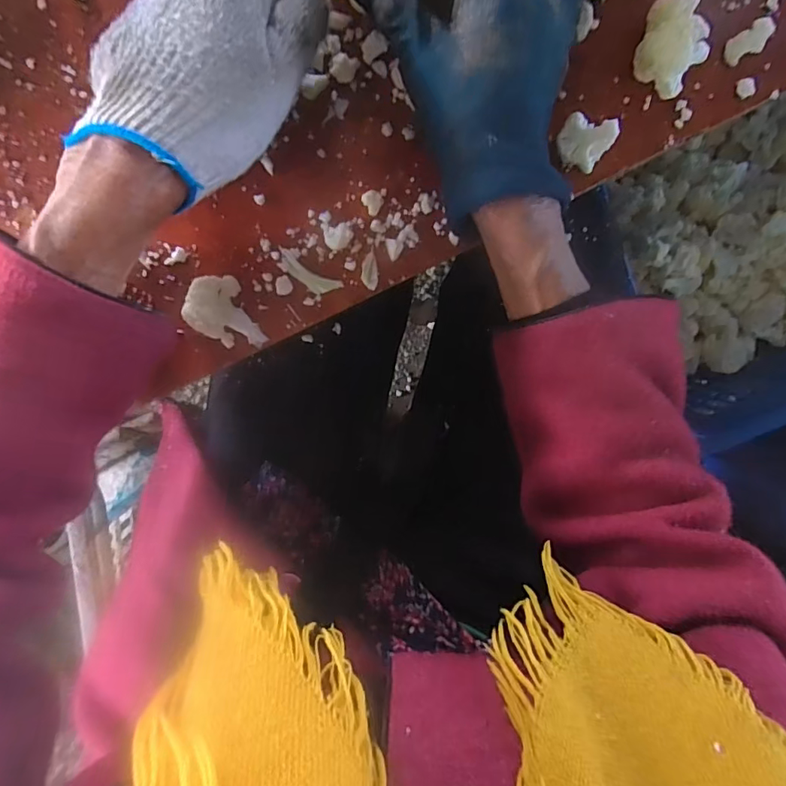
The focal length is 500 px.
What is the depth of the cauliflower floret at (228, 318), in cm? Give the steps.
Edge pixels: (192, 281), (267, 341)
Actual size ≈ 5.7 cm
Size in pixels = √((267 − 192)² + (341 − 281)²) = 96 px
Depth = focal length × actual size ÷ size in pixels = 500 × 5.7 ÷ 96 = 29.7 cm
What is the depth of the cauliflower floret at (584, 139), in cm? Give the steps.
Edge pixels: (614, 118), (583, 173)
Actual size ≈ 3.7 cm
Size in pixels = √((614 − 583)² + (173 − 118)²) = 63 px
Depth = focal length × actual size ÷ size in pixels = 500 × 3.7 ÷ 63 = 29.4 cm
